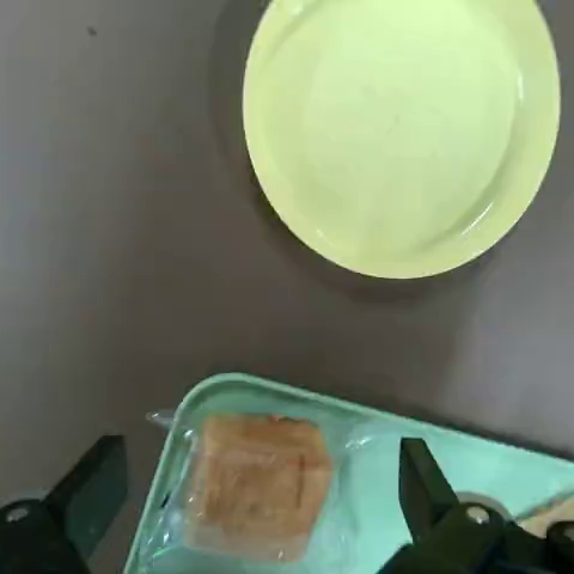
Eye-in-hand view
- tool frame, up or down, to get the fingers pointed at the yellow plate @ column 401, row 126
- up
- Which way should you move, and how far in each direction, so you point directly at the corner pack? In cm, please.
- left by 1.1 cm and down by 6.3 cm
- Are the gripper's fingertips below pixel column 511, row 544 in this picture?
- no
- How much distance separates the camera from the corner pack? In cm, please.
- about 24.8 cm
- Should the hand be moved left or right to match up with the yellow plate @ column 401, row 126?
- right
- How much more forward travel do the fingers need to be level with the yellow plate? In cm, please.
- about 13.0 cm
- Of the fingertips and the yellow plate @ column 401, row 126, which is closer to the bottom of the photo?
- the fingertips
